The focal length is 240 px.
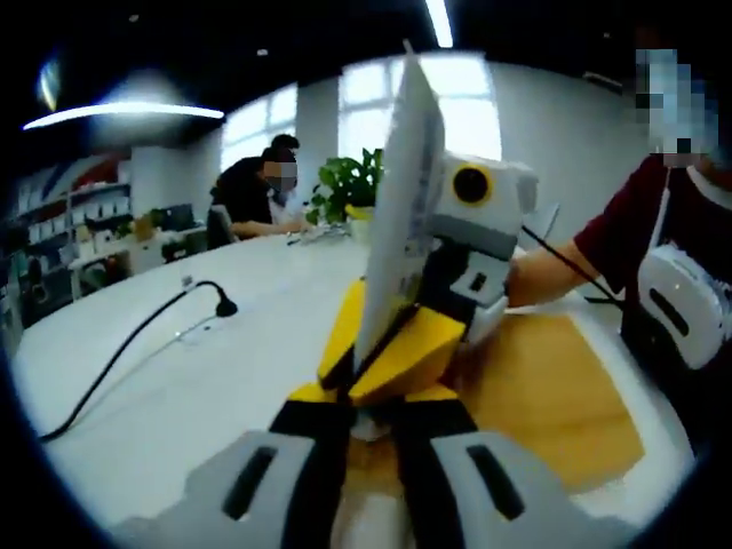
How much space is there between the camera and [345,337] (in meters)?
0.086

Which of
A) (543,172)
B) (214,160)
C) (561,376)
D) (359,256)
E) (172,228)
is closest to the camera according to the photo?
(561,376)

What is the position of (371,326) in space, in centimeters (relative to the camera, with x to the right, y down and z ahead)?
(-0.1, 1.8, 7.7)

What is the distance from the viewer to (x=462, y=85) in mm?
1827

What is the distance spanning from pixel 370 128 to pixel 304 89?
4.041 feet

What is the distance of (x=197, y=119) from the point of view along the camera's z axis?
113.96 inches

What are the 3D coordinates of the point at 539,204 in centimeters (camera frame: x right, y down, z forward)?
(165.1, -67.5, 189.4)

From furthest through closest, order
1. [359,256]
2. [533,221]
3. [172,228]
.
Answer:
[172,228] > [533,221] > [359,256]

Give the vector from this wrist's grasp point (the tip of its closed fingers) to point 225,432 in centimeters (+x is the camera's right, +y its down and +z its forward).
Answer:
(-10.9, 7.1, 0.0)

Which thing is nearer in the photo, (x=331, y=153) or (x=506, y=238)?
(x=506, y=238)

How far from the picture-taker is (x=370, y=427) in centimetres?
8.7

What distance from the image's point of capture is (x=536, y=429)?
9.8cm

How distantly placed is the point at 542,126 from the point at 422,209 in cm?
272.3

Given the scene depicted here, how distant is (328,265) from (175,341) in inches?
15.66

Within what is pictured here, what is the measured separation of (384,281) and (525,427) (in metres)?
0.134

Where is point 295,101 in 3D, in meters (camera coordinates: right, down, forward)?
(-1.057, -2.331, 2.535)

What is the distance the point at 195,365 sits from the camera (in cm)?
19.2

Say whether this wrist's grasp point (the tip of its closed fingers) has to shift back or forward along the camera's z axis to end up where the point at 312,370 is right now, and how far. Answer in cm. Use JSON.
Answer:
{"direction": "forward", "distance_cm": 8.9}

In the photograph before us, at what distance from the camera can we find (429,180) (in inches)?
3.10

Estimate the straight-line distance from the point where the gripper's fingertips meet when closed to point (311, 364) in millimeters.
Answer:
121

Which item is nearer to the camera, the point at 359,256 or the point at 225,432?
the point at 225,432

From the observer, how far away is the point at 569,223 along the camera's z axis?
1793 mm

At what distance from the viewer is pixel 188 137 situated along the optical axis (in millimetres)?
3362

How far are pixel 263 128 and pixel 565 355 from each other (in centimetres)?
391.2

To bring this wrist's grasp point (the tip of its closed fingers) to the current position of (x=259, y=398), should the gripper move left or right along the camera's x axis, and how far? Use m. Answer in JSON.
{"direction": "left", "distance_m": 0.095}

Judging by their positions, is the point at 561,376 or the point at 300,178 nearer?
the point at 561,376

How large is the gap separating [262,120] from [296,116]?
69.9cm
